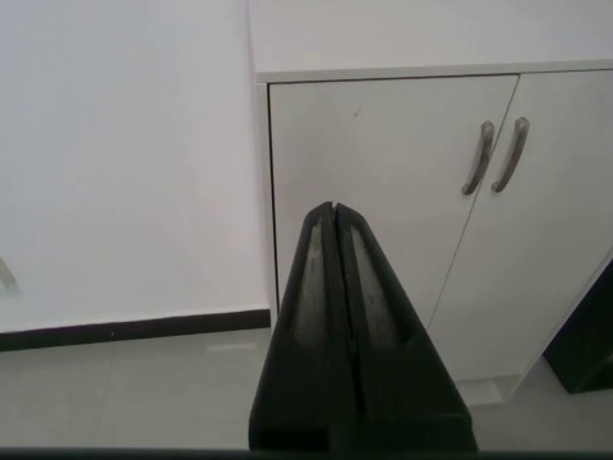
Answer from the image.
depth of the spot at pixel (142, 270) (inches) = 35.6
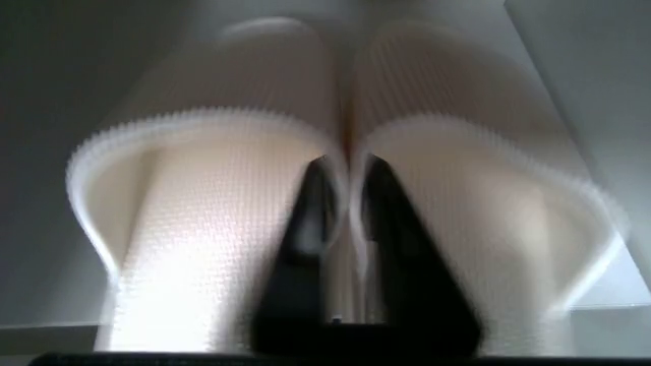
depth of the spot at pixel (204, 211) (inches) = 7.5
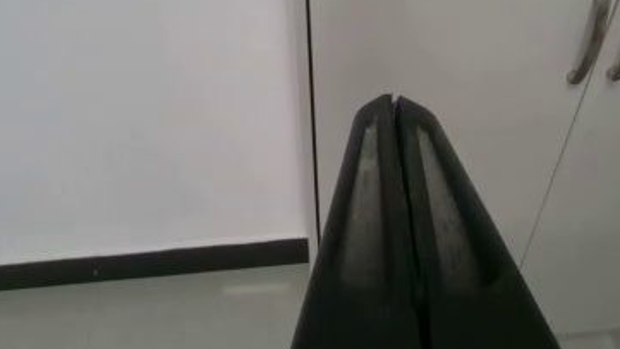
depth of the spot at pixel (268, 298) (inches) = 41.4
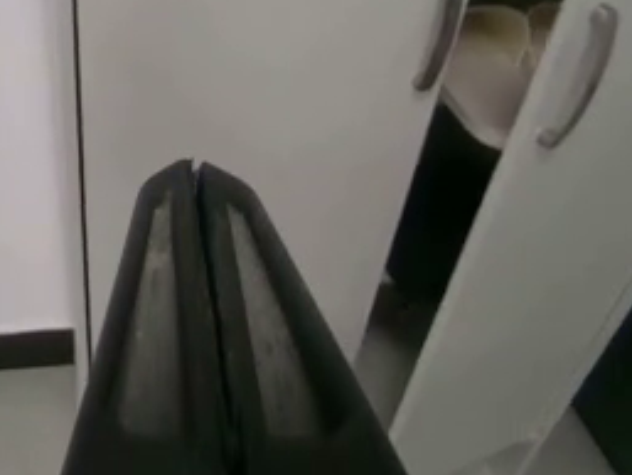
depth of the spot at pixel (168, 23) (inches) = 18.5
